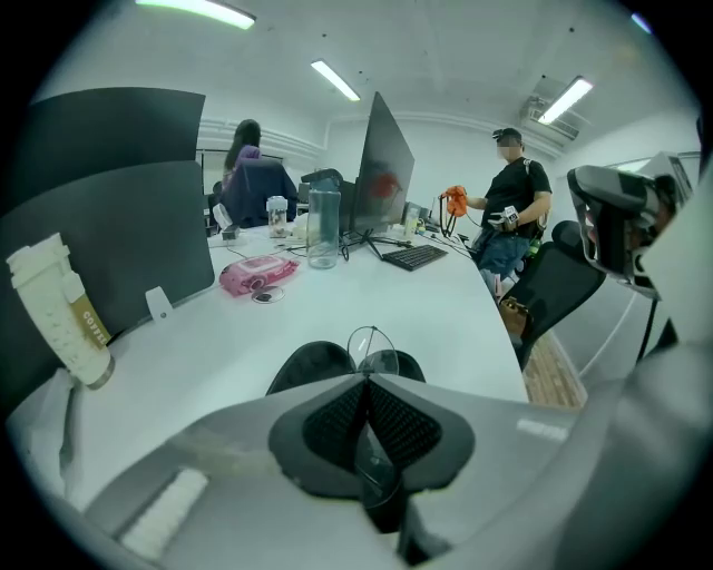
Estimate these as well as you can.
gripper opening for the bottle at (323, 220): 0.076 m
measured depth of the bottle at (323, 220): 0.390 m
